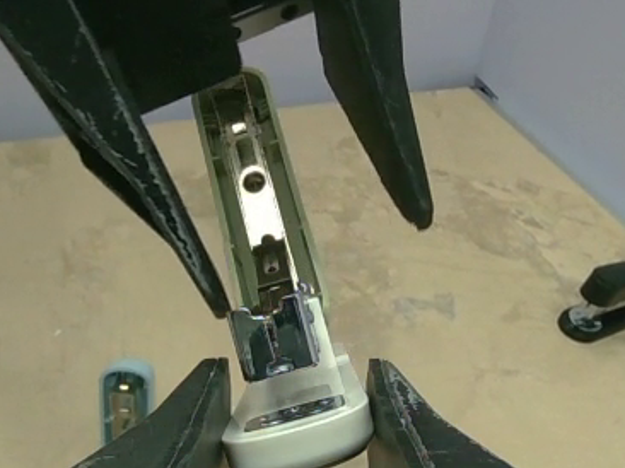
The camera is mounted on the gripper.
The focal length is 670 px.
Prompt: distance from the surface at (x=169, y=134) to the surface at (x=186, y=140)?
Response: The distance is about 0.023 metres.

Prompt: From where this photo was taken, how far away is the surface at (x=108, y=351)?
Response: The camera is 0.501 metres from the surface at (x=108, y=351).

Prompt: Can you tell how far the surface at (x=74, y=434) is from the camera?
Response: Roughly 0.442 metres.

Prompt: Which object lies further away from the lens, the surface at (x=169, y=134) or the surface at (x=231, y=154)?
Response: Looks like the surface at (x=169, y=134).

Prompt: Depth reading at the surface at (x=304, y=166)?
Response: Looks like 0.720 metres.

Prompt: Which is closer: the surface at (x=214, y=303), the surface at (x=186, y=140)?
Response: Should be the surface at (x=214, y=303).

